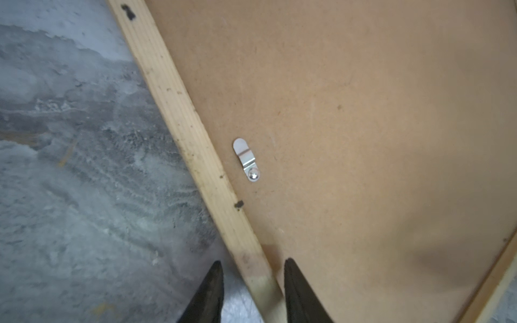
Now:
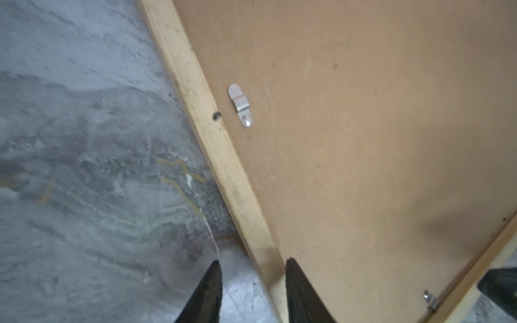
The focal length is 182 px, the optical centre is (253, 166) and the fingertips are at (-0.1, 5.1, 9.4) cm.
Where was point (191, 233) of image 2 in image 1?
[206, 217]
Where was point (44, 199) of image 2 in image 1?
[63, 162]
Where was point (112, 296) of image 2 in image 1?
[119, 273]
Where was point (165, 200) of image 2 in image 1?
[183, 180]
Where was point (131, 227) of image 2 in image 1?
[147, 203]
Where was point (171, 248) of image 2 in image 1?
[184, 231]
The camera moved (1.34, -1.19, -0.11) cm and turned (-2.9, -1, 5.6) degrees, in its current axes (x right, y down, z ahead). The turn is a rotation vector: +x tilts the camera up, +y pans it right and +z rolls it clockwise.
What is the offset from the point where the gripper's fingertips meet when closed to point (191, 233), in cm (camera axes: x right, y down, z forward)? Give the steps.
Same point in image 1: (206, 217)
Lens distortion: small
Without the rotation = (206, 217) rotated by (2.9, 1, -5.6) degrees = (215, 211)
Disparity in x = 215 − 191 = 24 px
Pixels from centre = 215 − 253 = -38 px
Depth = (focal length × move right − pixels from centre × move ahead) / disparity = (182 × 1.34 − (-38) × (-0.11)) / 24 = (243.88 − 4.18) / 24 = 239.7 / 24 = 10.0 cm
Right of the camera ≈ -3.4 cm
Down from the camera ≈ 3.4 cm
Offset = (right, down, depth) − fingertips = (-3.4, 3.4, 10.0) − (-0.1, 5.1, 9.4) = (-3.3, -1.7, 0.6) cm
If I closed now, would that point be between the fingertips? maybe
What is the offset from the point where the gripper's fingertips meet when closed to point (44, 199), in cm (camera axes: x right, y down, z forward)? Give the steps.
Same point in image 1: (63, 162)
Lens distortion: small, but non-square pixels can throw off triangulation
Estimated depth ≈ 8.5 cm
Right of the camera ≈ -9.9 cm
Down from the camera ≈ 1.4 cm
Offset = (right, down, depth) − fingertips = (-9.9, 1.4, 8.5) − (-0.1, 5.1, 9.4) = (-9.8, -3.7, -0.9) cm
If I closed now, would that point be between the fingertips? no
